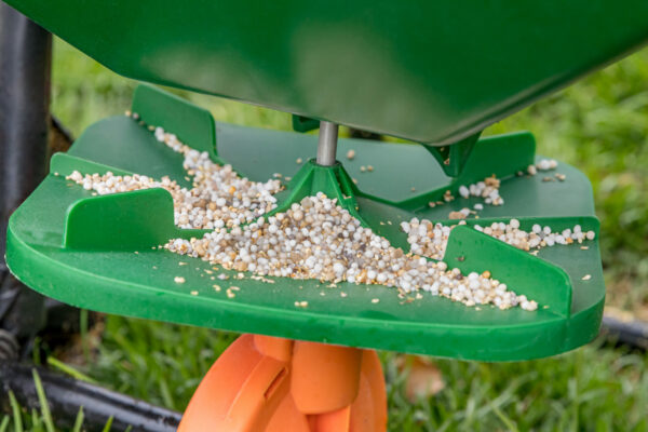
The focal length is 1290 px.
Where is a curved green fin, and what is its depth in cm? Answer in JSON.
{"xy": [123, 221], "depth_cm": 50.6}
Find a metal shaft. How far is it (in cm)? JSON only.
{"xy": [327, 144], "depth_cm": 55.4}
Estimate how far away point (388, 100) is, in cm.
47.9
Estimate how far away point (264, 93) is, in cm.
49.5
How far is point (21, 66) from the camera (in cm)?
66.6
